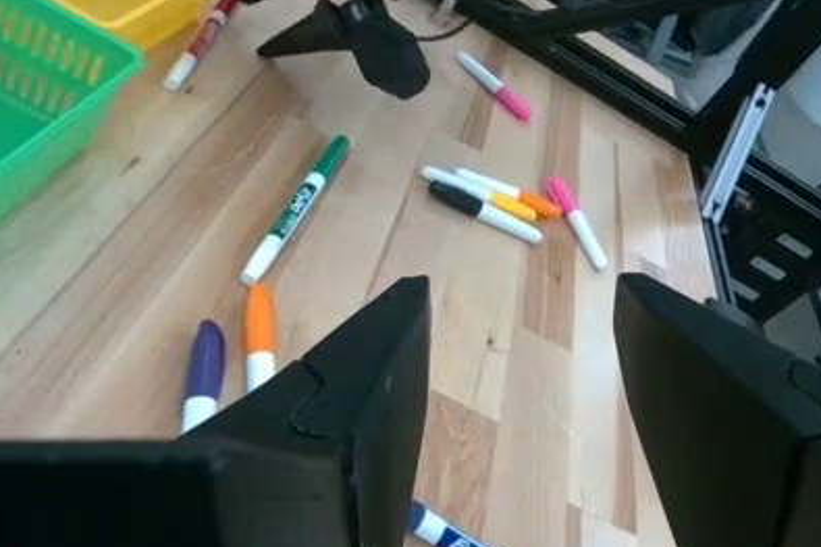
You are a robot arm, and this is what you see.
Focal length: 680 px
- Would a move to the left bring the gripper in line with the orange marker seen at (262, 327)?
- yep
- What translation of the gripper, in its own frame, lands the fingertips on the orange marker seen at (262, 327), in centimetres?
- left: 10.4 centimetres, down: 10.7 centimetres and forward: 17.0 centimetres
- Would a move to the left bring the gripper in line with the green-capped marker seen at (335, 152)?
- yep
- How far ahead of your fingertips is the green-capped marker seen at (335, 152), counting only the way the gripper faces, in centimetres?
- 30.5 centimetres
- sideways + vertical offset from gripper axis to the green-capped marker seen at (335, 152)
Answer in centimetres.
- left: 9.3 centimetres and down: 6.5 centimetres
